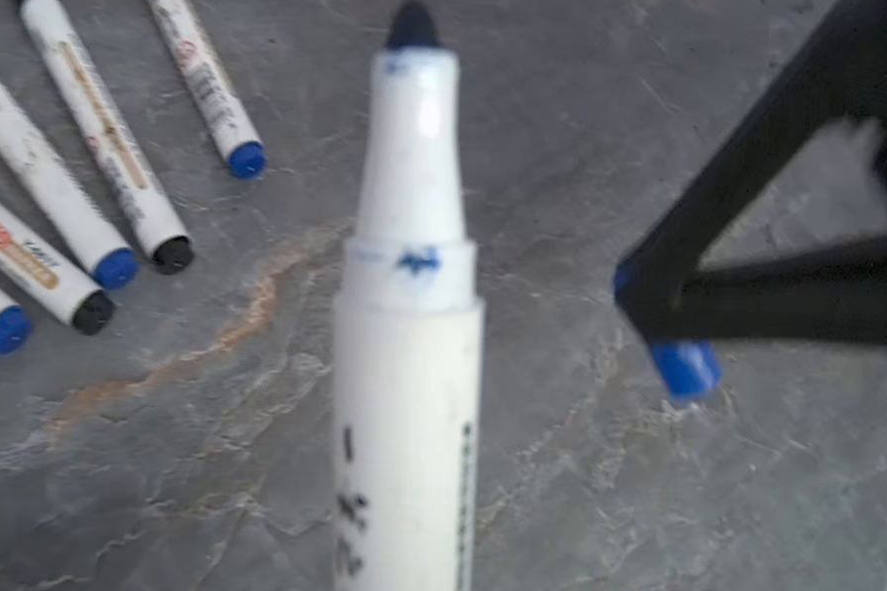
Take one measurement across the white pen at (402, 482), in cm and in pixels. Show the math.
True size ≈ 1.2 cm
Endpoints: (337, 481), (474, 484)
Size in the image = sqrt((474 - 337)^2 + (484 - 481)^2) = 137 px
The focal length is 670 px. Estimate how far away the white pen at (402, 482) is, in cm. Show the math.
Depth = focal length * true size / size in the image = 670 * 1.2 / 137 = 5.9 cm
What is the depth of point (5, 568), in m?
0.177
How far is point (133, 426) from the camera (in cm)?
20.0
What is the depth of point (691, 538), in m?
0.245
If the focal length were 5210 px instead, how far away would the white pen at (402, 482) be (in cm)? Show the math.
Depth = focal length * true size / size in the image = 5210 * 1.2 / 137 = 45.6 cm
